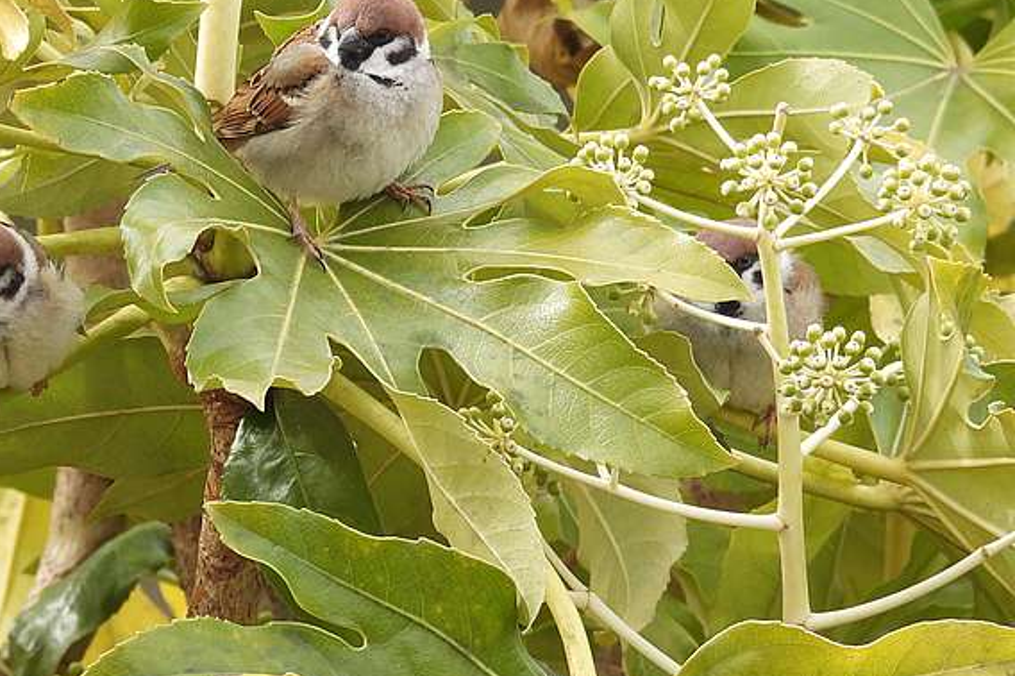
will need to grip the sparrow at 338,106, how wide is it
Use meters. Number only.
0.068
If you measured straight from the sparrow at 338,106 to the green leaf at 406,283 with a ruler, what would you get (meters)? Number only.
0.080
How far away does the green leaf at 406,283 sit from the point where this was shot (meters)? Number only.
0.770
